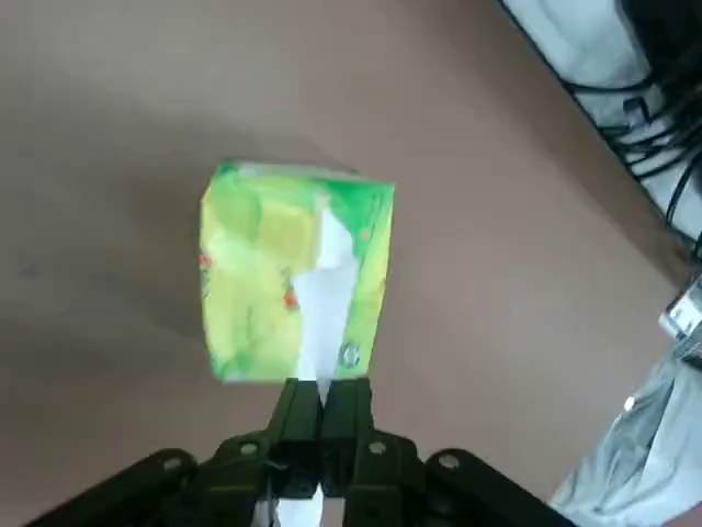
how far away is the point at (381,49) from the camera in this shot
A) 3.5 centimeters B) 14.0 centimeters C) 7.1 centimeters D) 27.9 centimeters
D) 27.9 centimeters
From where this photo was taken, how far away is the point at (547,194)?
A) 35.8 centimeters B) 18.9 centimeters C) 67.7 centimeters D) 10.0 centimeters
A) 35.8 centimeters
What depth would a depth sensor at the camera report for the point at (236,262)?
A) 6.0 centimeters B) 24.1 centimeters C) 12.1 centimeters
B) 24.1 centimeters
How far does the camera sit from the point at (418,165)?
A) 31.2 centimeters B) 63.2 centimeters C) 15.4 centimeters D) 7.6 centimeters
A) 31.2 centimeters
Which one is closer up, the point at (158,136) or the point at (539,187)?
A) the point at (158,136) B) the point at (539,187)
A) the point at (158,136)
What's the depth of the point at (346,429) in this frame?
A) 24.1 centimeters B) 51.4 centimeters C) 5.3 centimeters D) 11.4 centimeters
D) 11.4 centimeters
